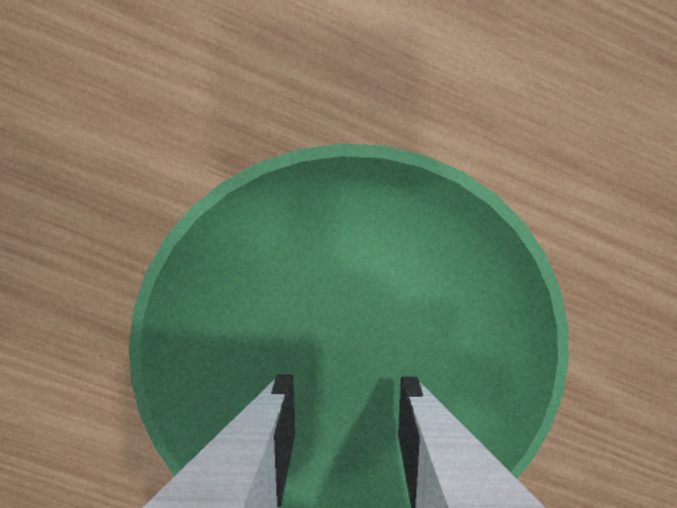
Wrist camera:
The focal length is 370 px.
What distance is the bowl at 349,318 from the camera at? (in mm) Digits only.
121

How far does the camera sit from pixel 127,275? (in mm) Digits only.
121

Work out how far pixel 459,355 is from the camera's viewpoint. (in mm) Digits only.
121

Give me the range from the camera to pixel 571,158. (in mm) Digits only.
116

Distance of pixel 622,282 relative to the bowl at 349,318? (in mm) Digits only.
92

